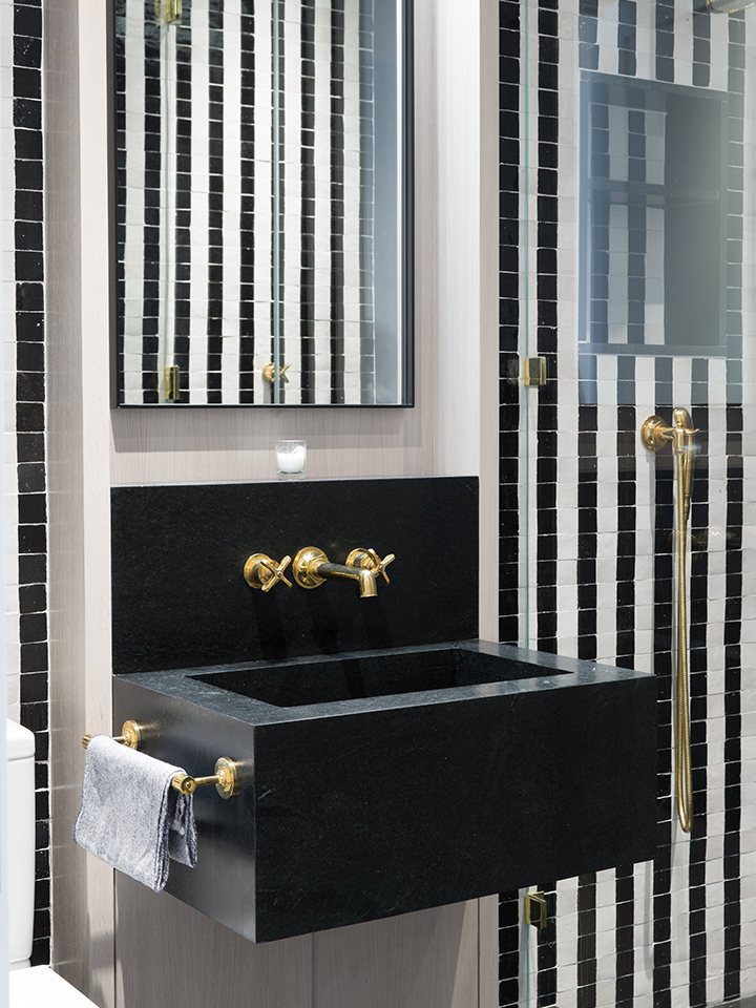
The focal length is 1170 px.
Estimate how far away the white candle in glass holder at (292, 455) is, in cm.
211.7
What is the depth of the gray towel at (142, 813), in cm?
170.8
